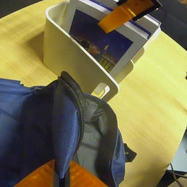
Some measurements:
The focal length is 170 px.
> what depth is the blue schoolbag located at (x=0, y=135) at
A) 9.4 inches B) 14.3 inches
A
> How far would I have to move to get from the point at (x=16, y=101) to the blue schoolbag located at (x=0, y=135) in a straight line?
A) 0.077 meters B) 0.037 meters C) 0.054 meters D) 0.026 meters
A
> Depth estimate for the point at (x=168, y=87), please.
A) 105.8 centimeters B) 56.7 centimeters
B
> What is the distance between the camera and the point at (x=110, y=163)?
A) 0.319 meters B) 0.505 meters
A
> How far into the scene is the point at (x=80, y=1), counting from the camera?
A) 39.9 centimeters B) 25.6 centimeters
B
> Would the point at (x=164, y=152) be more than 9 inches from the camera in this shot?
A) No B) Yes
B
